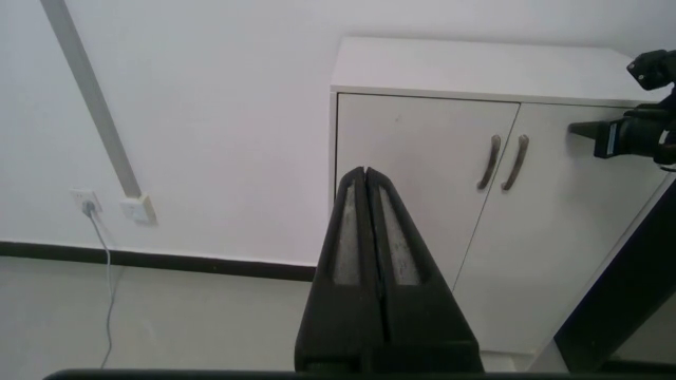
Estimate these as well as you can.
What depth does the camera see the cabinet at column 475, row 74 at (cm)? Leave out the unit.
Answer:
54.9
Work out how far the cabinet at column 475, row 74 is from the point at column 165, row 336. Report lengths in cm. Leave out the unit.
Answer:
110.0
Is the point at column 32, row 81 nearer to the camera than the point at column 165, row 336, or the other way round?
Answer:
point at column 32, row 81
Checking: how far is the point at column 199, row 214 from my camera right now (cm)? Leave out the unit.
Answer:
107.5
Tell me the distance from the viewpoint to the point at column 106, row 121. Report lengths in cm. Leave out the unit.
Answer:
89.1
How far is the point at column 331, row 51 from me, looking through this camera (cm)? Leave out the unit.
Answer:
75.3
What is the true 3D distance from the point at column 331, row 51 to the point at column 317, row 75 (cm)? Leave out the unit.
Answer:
6.3
